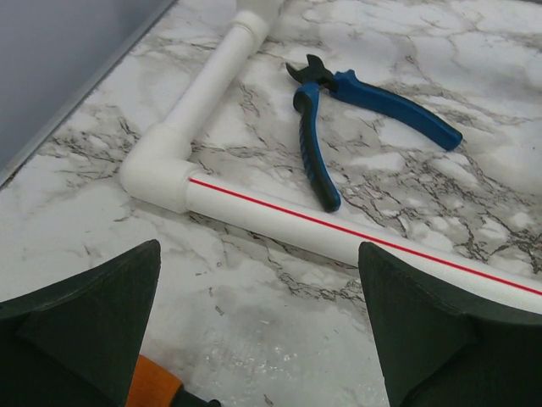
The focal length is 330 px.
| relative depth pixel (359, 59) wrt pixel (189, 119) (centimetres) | 7.8 |
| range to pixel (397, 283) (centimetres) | 10.3 |
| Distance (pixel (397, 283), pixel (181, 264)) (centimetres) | 14.0 |
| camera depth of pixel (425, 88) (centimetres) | 29.3 |
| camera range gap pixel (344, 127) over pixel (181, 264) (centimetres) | 6.1 |
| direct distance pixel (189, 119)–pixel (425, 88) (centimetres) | 20.8 |
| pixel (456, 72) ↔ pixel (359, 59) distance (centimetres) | 9.1 |
